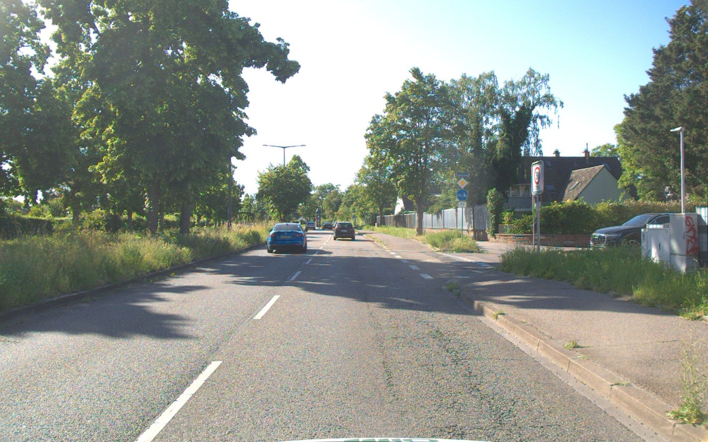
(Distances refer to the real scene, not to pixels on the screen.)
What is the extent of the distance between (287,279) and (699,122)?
110 ft

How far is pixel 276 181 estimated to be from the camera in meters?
77.0

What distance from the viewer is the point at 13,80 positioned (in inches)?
1412

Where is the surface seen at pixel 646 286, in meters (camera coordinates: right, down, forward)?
(4.71, 1.09, 9.77)

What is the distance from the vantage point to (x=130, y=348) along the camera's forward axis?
746 centimetres

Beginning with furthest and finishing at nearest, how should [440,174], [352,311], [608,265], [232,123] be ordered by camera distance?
[440,174] > [232,123] > [608,265] > [352,311]

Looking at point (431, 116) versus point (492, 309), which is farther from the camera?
point (431, 116)

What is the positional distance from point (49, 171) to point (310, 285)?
2791 cm

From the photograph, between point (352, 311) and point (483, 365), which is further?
point (352, 311)

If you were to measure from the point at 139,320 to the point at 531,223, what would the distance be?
25.0 m

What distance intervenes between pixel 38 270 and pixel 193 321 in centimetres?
408

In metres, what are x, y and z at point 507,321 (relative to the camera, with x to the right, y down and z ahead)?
(2.20, 1.47, 8.83)

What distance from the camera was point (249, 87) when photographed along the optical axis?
30252 mm

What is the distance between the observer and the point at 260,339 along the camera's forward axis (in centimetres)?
802

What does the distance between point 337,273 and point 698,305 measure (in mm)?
11018

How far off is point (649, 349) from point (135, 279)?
11.5 metres

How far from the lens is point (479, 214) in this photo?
39736 mm

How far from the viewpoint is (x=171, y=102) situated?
70.6 ft

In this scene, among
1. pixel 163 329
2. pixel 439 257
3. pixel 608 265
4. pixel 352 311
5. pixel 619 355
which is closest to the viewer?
pixel 619 355

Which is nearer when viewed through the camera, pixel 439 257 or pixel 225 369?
pixel 225 369

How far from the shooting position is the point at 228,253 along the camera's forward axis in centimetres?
2664

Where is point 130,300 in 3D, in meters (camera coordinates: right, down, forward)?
(-4.73, 1.63, 12.29)

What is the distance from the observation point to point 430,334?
831cm
